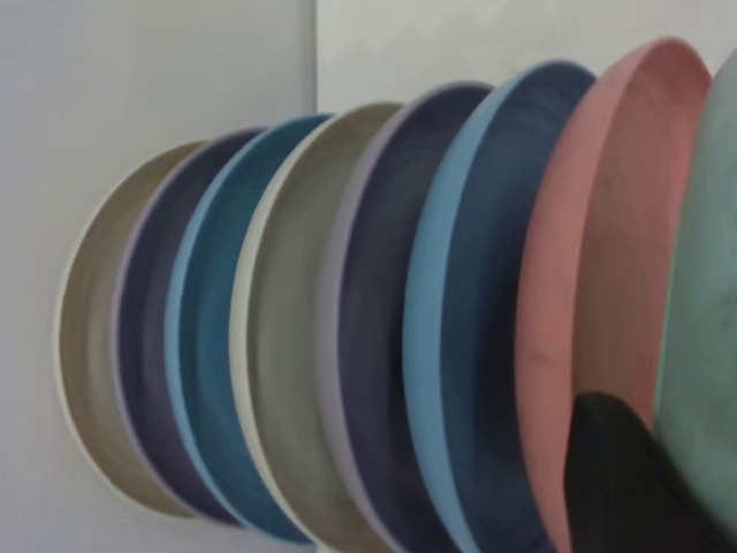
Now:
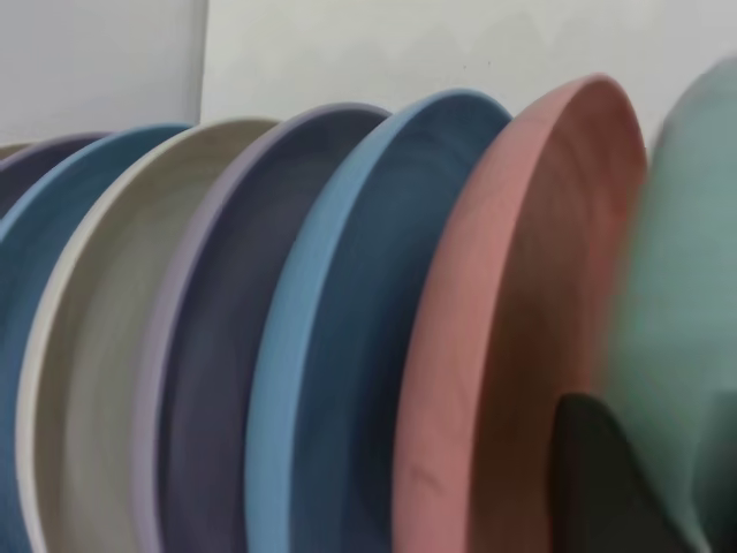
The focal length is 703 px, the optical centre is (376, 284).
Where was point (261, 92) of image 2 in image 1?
[369, 79]
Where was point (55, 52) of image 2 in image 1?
[194, 65]
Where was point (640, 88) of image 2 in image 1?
[719, 37]
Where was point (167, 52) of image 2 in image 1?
[283, 53]
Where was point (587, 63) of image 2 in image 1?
[668, 20]
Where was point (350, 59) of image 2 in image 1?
[447, 40]
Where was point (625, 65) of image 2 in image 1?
[704, 18]
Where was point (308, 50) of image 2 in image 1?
[407, 36]
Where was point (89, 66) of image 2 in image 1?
[221, 74]
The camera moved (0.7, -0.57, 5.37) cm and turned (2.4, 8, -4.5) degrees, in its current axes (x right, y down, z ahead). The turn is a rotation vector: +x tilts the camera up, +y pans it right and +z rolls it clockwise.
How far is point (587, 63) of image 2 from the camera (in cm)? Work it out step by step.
Same point in image 1: (668, 20)
Lens distortion: small
Without the rotation = (668, 20) rotated by (-2.4, -8, 4.5) degrees = (573, 83)
Disparity in y = 83 − 63 = 20 px
Pixels from centre = 83 − 284 = -201 px
Depth = (focal length × move down − pixels from centre × move ahead) ÷ disparity = (703 × (-0.57) − (-201) × 5.37) ÷ 20 = (-400.71 − (-1079.37)) ÷ 20 = 678.66 ÷ 20 = 33.9 cm
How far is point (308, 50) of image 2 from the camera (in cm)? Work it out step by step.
Same point in image 1: (407, 36)
Lens distortion: small
Without the rotation = (407, 36) rotated by (-2.4, -8, 4.5) degrees = (327, 68)
Disparity in x = 327 − 308 = 19 px
Pixels from centre = 327 − 376 = -49 px
Depth = (focal length × move right − pixels from centre × move ahead) ÷ disparity = (703 × 0.7 − (-49) × 5.37) ÷ 19 = (492.1 − (-263.13)) ÷ 19 = 755.23 ÷ 19 = 39.7 cm
